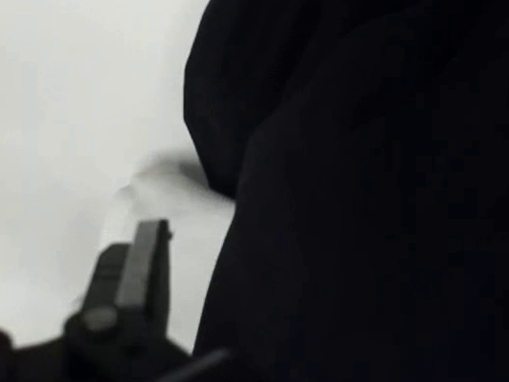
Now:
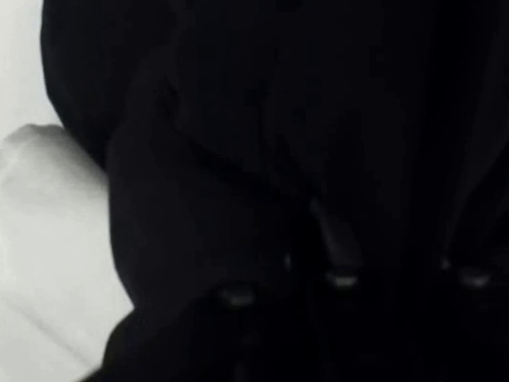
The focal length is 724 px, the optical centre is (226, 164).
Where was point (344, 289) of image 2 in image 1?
on the gripper
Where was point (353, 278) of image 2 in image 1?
on the gripper
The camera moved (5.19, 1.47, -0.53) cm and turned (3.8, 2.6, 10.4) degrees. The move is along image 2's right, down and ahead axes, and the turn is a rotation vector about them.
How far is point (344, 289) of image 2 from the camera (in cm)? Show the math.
Same point in image 1: it moves with the camera, so can't triangulate
Estimated depth ≈ 12.6 cm
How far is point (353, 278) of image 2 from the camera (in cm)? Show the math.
Same point in image 1: it moves with the camera, so can't triangulate
Estimated depth ≈ 12.9 cm
